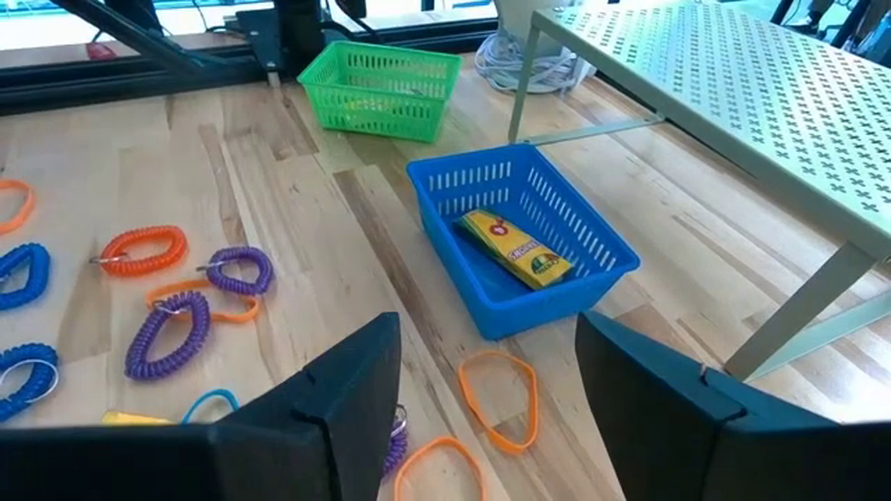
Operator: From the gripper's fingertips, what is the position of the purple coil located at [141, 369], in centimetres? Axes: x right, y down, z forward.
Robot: (-19.7, 5.3, 15.6)
